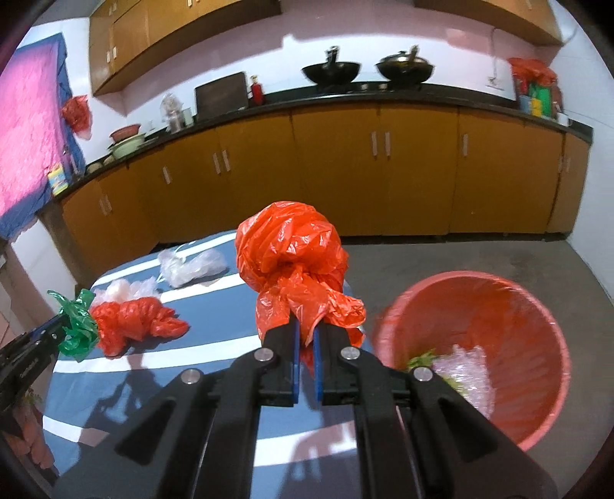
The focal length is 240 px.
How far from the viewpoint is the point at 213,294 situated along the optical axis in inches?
13.60

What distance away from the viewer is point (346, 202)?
1112 mm

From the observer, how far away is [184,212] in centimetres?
130.4

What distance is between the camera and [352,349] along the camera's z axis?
7.9cm

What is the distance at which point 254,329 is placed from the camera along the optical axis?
0.922 ft

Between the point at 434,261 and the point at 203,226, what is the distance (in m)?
1.304

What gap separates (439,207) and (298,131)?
76.8cm

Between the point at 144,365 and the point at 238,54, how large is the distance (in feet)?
5.833

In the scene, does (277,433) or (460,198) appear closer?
(277,433)

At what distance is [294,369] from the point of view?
0.073m

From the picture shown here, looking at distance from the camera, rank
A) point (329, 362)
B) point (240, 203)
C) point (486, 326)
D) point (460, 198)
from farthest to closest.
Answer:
point (240, 203), point (460, 198), point (486, 326), point (329, 362)

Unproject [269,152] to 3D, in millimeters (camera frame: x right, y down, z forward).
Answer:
(-170, -457, 1021)

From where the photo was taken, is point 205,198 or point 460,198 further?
point 205,198

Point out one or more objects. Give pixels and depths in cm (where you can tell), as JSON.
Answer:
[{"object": "pink cloth", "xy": [26, 134]}, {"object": "knotted orange plastic bag", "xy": [291, 264], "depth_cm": 12.3}, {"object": "pink trash basket", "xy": [538, 307]}]

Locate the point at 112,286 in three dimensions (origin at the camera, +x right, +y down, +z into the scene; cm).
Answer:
(-29.7, 5.5, 26.9)

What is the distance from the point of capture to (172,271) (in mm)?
356

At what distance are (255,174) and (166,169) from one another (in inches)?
22.80

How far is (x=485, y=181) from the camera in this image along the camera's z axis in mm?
881
